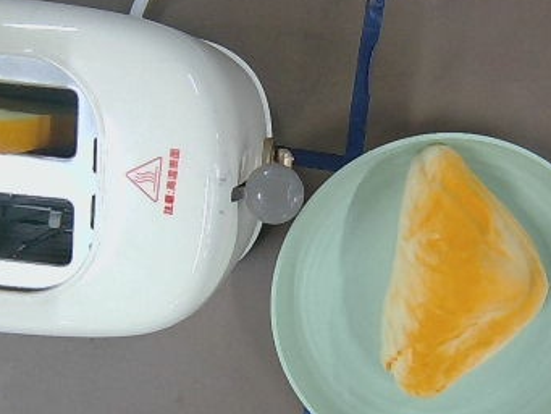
Checking: how far is pixel (343, 141) from my camera right now?
a. 80.6 cm b. 278.4 cm c. 43.3 cm d. 149.8 cm
Answer:
c.
how far away is pixel (395, 71) from the camera in this shot
a. 23.4 cm b. 42.6 cm
Answer:
b.
Depth reading at pixel (173, 39)?
a. 13.9 cm b. 28.8 cm
Answer:
b.
Please identify which of pixel (550, 202) and pixel (168, 272) is nearest the camera.
a. pixel (168, 272) b. pixel (550, 202)
Answer:
a.
Please report the distance between the lens and pixel (417, 18).
a. 82.0 cm b. 42.1 cm
Answer:
b.
Report the depth value at pixel (110, 92).
a. 28.4 cm b. 16.2 cm
Answer:
a.
How far apart, point to point, are pixel (173, 39) and pixel (395, 71)?
a. 17.5 cm b. 9.3 cm
Answer:
a.
